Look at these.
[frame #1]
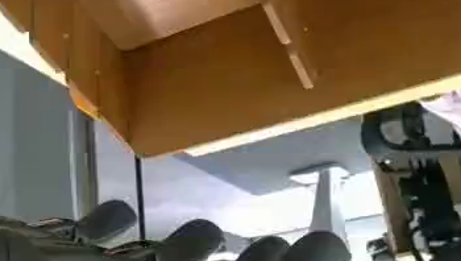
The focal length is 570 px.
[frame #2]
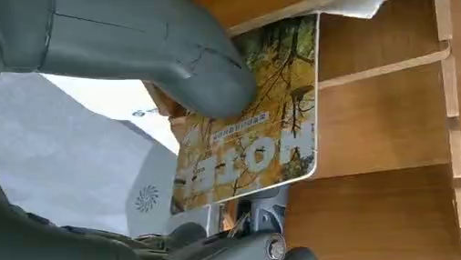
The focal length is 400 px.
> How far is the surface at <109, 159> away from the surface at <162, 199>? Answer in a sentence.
It's about 1135 millimetres.
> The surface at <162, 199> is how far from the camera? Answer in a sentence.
It's roughly 1182 millimetres from the lens.
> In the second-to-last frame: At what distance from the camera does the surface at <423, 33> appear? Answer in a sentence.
It's roughly 244 millimetres from the lens.
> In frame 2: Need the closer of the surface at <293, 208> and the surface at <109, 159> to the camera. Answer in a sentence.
I'd say the surface at <293, 208>.
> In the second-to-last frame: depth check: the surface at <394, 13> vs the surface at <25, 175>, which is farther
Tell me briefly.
The surface at <25, 175>, I'd say.
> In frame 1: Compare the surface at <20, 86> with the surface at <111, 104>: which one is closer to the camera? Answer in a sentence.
The surface at <111, 104> sits closer.
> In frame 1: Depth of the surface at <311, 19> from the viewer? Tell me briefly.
264 millimetres, roughly.
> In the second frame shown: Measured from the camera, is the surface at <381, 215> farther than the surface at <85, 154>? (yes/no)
No
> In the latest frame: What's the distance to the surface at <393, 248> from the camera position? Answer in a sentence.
The surface at <393, 248> sits about 196 millimetres away.
